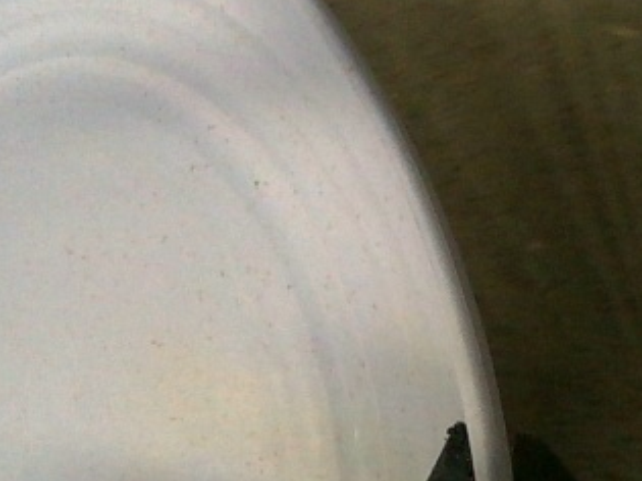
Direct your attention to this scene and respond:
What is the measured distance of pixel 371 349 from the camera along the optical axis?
115 millimetres

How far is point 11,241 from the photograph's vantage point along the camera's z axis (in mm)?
164

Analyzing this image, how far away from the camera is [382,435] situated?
11.5 cm

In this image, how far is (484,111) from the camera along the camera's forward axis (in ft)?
1.064

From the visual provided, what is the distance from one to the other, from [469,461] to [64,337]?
9.2cm

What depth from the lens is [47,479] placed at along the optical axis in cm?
15.6

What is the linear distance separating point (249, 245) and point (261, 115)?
21mm

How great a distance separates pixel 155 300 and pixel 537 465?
7.7cm

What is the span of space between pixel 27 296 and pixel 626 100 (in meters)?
0.226

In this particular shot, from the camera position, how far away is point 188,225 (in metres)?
0.139

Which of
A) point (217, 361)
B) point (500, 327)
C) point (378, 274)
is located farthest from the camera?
point (500, 327)

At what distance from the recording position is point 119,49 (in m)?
0.148

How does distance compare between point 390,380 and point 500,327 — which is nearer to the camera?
point 390,380

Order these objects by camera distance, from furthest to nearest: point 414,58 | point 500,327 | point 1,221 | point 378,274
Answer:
point 414,58 → point 500,327 → point 1,221 → point 378,274

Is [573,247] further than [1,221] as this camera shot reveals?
Yes

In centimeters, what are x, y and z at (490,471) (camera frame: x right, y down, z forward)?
(1.7, 2.3, 8.0)

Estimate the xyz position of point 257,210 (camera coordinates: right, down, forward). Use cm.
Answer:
(-1.0, -0.5, 13.0)

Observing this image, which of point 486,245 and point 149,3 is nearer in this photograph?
point 149,3

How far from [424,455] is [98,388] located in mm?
67

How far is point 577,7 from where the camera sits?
1.064 ft

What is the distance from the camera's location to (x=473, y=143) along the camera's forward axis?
1.049 ft

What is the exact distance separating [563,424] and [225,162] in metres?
0.170

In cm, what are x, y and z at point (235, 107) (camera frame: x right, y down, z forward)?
(-1.3, -2.1, 13.1)
